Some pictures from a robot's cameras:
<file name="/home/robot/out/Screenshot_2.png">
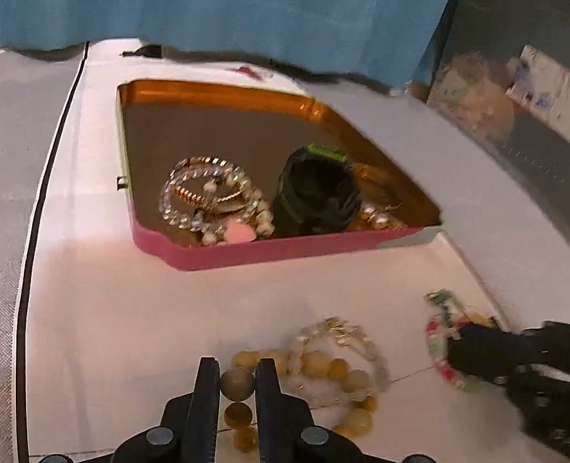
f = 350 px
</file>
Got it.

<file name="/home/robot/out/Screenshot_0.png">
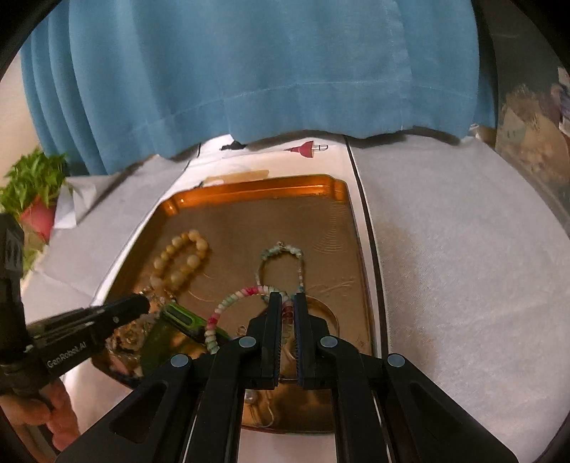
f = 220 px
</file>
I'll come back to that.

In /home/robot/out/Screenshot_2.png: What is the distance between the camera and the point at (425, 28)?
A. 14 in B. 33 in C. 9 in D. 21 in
D

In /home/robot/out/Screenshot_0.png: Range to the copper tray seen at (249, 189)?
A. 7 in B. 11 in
B

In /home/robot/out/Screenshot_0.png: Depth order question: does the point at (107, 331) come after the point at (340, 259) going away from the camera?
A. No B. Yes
A

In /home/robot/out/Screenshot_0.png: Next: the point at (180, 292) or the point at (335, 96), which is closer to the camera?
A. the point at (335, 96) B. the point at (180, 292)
B

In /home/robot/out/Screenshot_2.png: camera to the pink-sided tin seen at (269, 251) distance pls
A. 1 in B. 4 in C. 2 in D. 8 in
D

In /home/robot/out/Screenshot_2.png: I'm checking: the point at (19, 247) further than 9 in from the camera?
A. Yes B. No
B

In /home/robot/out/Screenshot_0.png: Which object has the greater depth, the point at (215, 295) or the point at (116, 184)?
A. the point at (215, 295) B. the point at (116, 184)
B

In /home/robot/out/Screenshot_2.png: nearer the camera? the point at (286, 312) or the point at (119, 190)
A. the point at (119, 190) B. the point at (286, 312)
B

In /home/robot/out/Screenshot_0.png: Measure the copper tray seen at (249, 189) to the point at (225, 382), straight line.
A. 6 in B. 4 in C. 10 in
C

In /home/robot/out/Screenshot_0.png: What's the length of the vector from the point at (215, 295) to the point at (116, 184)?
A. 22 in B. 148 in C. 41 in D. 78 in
A

